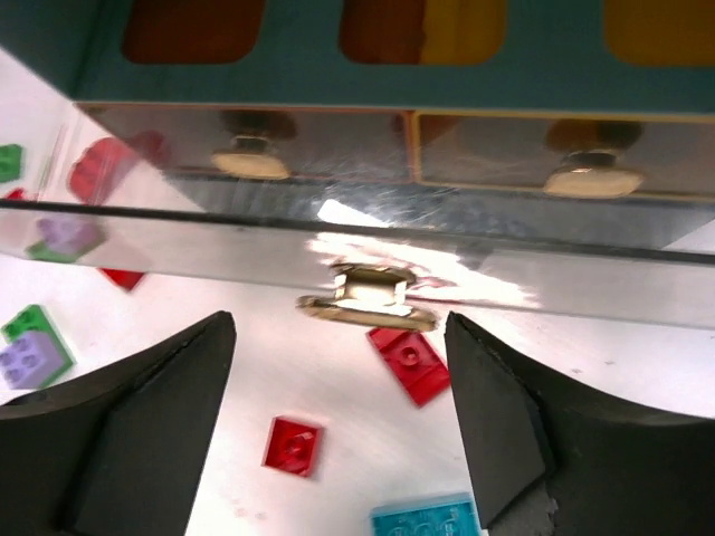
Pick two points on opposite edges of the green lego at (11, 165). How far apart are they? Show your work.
Actual size ≈ 3.4 cm
Edges: (11, 144), (11, 180)
Apparent size = 180 - 144 = 36 px
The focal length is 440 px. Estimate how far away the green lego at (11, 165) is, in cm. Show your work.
Depth = focal length × actual size / apparent size = 440 × 3.4 / 36 = 41.6 cm
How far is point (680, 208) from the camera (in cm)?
23.4
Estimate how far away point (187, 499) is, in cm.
10.9
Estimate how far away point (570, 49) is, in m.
0.172
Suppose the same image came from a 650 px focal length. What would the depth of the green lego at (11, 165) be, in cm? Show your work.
Depth = focal length × actual size / apparent size = 650 × 3.4 / 36 = 61.4 cm
